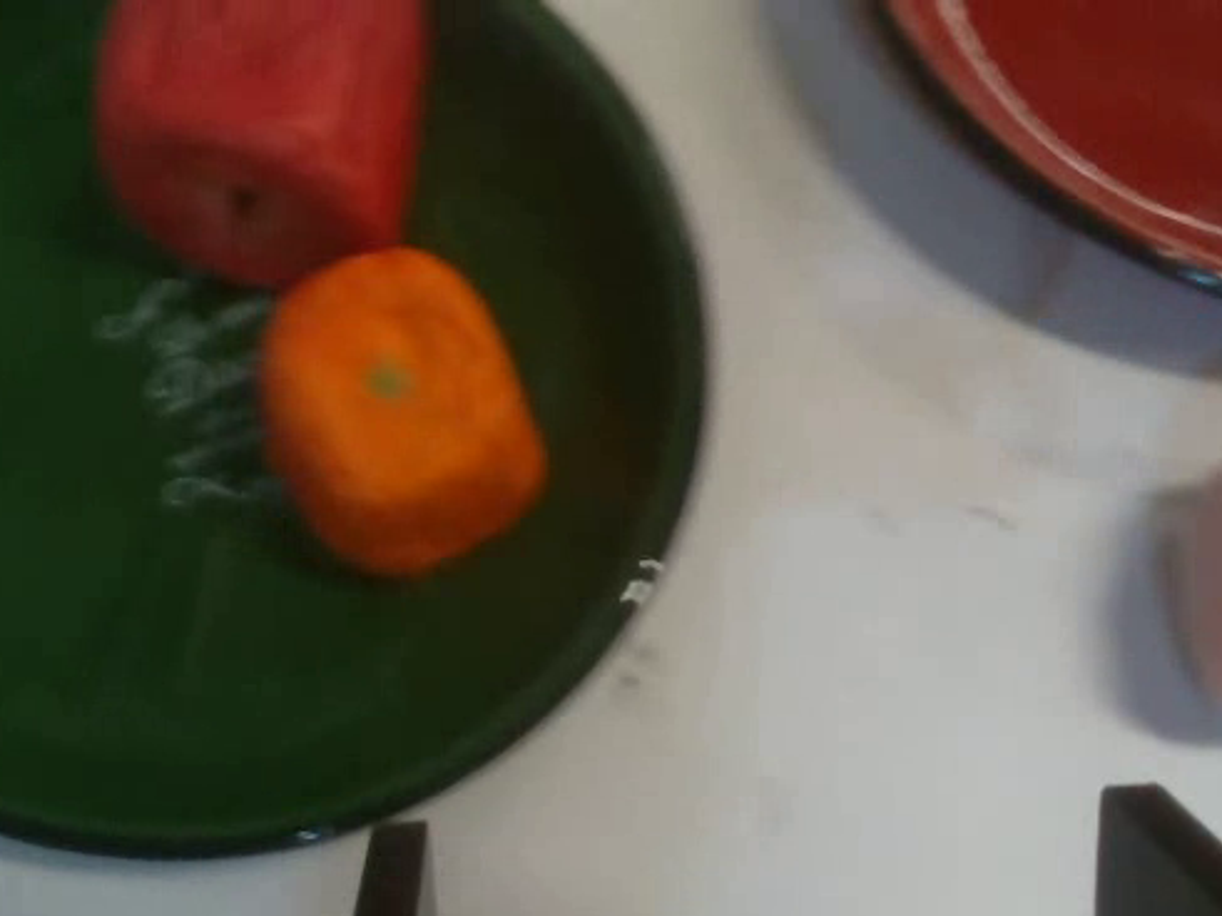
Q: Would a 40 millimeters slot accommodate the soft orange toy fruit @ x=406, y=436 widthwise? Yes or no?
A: No
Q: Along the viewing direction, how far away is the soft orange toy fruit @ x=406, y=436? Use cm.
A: Its depth is about 30 centimeters.
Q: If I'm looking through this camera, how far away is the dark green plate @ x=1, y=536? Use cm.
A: Roughly 35 centimeters.
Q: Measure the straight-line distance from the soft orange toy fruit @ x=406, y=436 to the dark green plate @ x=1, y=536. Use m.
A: It comes to 0.11 meters.
